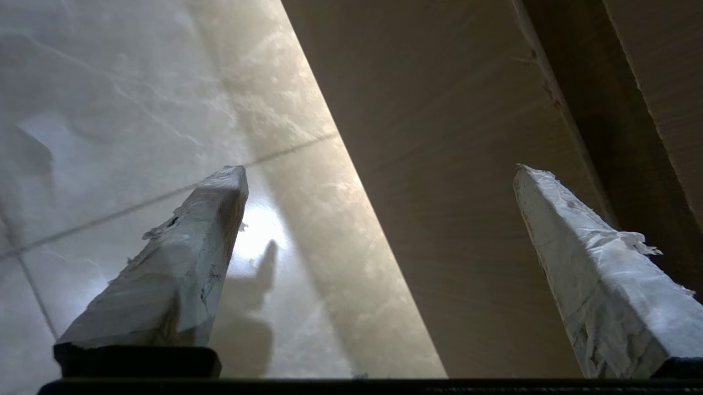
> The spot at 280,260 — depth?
I'd say 22.2 inches.
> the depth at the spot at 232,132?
Its depth is about 22.5 inches.
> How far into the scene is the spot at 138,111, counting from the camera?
Maybe 21.1 inches.
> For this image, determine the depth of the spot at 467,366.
13.7 inches, roughly.
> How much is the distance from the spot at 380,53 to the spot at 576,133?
Around 6.2 inches, point to point.
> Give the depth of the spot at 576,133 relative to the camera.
Approximately 6.4 inches.
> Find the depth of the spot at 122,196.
That's 20.2 inches.
